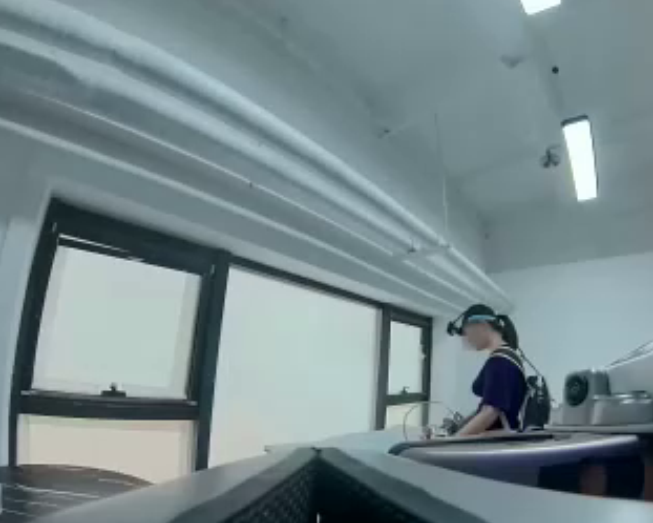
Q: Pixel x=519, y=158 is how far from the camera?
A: 2.84 m
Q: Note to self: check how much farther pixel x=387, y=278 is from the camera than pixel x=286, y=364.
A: 0.45 m
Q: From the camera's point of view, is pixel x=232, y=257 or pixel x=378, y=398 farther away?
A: pixel x=378, y=398
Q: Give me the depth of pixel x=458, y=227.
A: 3.34 m
